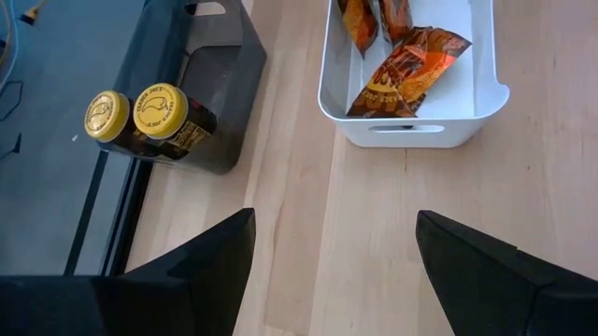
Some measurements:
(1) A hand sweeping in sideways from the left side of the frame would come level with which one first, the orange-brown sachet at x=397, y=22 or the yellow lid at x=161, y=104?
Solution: The yellow lid.
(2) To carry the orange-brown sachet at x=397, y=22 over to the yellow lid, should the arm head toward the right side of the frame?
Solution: No.
